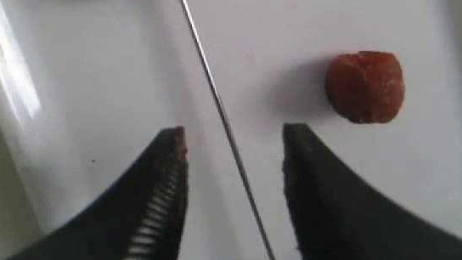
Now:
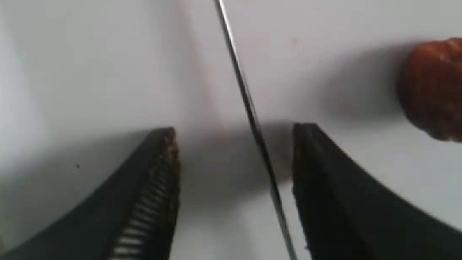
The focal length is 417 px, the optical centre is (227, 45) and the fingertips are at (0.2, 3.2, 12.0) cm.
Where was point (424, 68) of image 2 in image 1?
[339, 72]
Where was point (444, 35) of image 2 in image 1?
[354, 49]
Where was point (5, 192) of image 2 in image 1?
[40, 180]
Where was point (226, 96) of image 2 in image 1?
[201, 99]
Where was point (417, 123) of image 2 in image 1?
[340, 112]
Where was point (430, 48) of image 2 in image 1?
[344, 59]
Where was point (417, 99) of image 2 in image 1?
[336, 94]
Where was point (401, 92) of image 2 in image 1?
[327, 90]
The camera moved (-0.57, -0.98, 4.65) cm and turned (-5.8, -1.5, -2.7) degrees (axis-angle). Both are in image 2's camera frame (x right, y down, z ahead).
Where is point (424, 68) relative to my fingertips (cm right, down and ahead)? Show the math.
Match in image 1: (339, 72)
Lens distortion: small
With the camera's turn undone = (339, 72) rotated by (5.8, 1.5, 2.7) degrees = (350, 35)
Shift in x = 350 − 424 = -74 px
Pixels from centre = 350 − 227 = 123 px
Depth = (focal length × move right − pixels from centre × move ahead) / shift = (417 × (-0.57) − 123 × 4.65) / (-74) = (-237.69 − 571.95) / (-74) = -809.64 / (-74) = 10.9 cm
Right of the camera = (x − centre x) × depth / focal length = (424 − 227) × 10.9 / 417 = 5.1 cm
Down from the camera = (y − centre y) × depth / focal length = (68 − 45) × 10.9 / 417 = 0.6 cm
Offset = (right, down, depth) − fingertips = (5.1, 0.6, 10.9) − (0.2, 3.2, 12.0) = (4.9, -2.6, -1.1) cm
If I closed now, would that point be between the fingertips? no
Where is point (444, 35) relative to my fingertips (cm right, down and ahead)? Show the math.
Match in image 1: (354, 49)
Lens distortion: small
With the camera's turn undone = (354, 49) rotated by (5.8, 1.5, 2.7) degrees = (367, 13)
Shift in x = 367 − 444 = -77 px
Pixels from centre = 367 − 227 = 140 px
Depth = (focal length × move right − pixels from centre × move ahead) / shift = (417 × (-0.57) − 140 × 4.65) / (-77) = (-237.69 − 651) / (-77) = -888.69 / (-77) = 11.5 cm
Right of the camera = (x − centre x) × depth / focal length = (444 − 227) × 11.5 / 417 = 6.0 cm
Down from the camera = (y − centre y) × depth / focal length = (35 − 45) × 11.5 / 417 = -0.3 cm
Offset = (right, down, depth) − fingertips = (6.0, -0.3, 11.5) − (0.2, 3.2, 12.0) = (5.8, -3.5, -0.5) cm
If I closed now, would that point be between the fingertips? no
